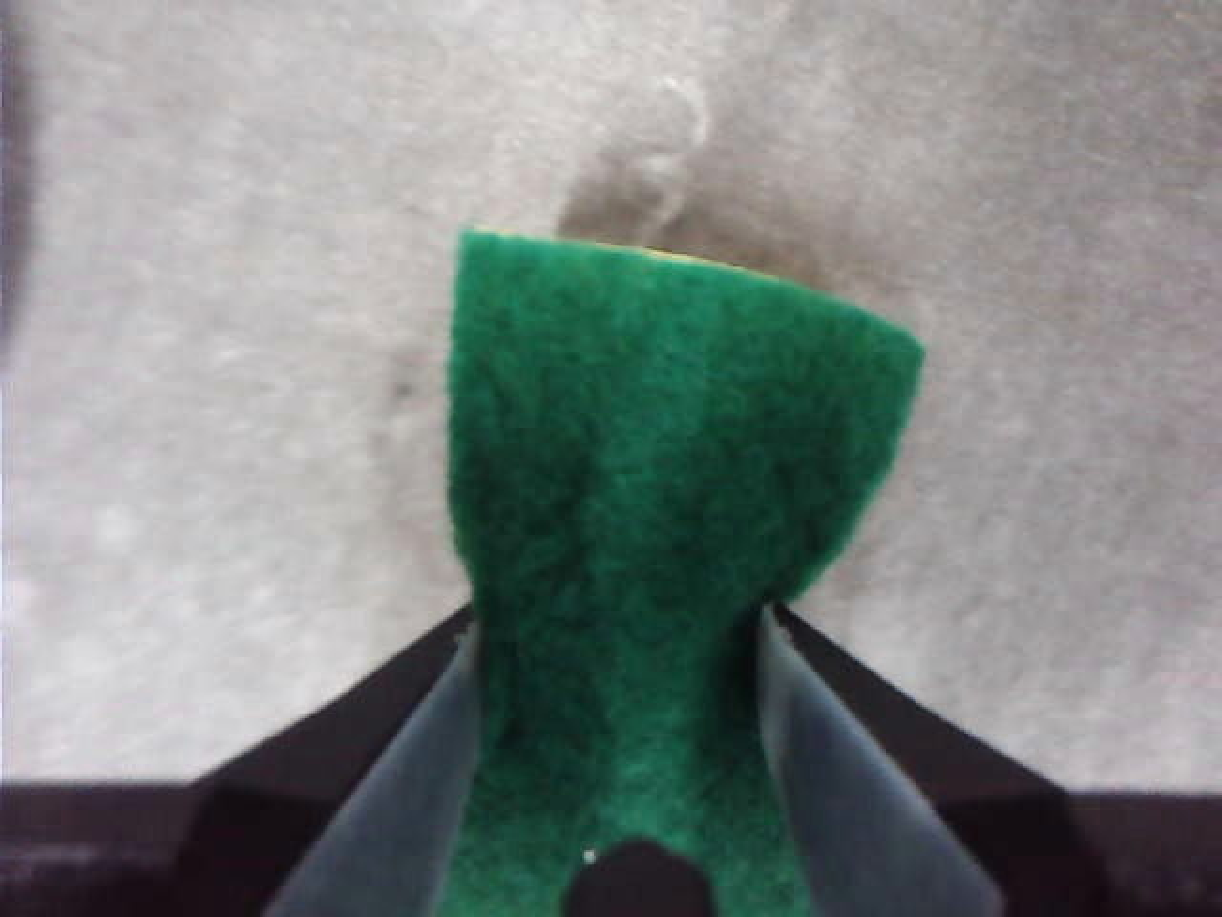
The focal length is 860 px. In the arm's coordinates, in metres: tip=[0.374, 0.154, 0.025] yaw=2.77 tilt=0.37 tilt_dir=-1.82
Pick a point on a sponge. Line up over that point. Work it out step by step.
Sponge: at (676, 425)
Spot straight below the gripper: (625, 622)
Offset right in the image ≈ 0.008 m
Offset up in the image ≈ 0.030 m
Image right, in the arm's axes = (cos(yaw), sin(yaw)) = (cos(2.77), sin(2.77)) = (-0.932, 0.363)
Image up, in the arm's axes = (-sin(yaw), cos(yaw)) = (-0.363, -0.932)
Move = offset right × image right + offset up × image up = 0.008 × (-0.932, 0.363) + 0.030 × (-0.363, -0.932) = (-0.018, -0.025) m
Target = tip + move = (0.374, 0.154) + (-0.018, -0.025) = (0.356, 0.129) m
Distance to move = √((-0.018)² + (-0.025)²) = 0.031 m
Lined up already (within 0.02 m)? 0.031 ≥ 0.02, so no
